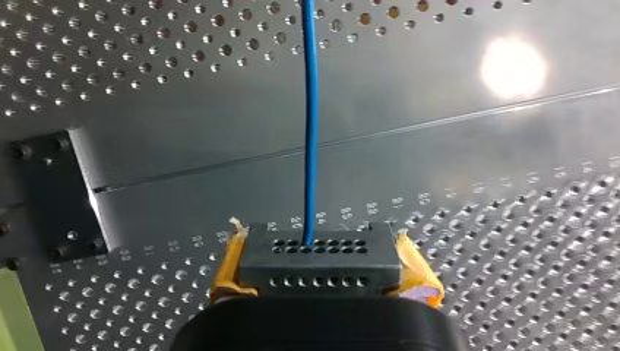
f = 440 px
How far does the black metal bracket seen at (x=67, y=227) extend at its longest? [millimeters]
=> around 97 mm
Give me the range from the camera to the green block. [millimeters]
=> It's about 371 mm away.
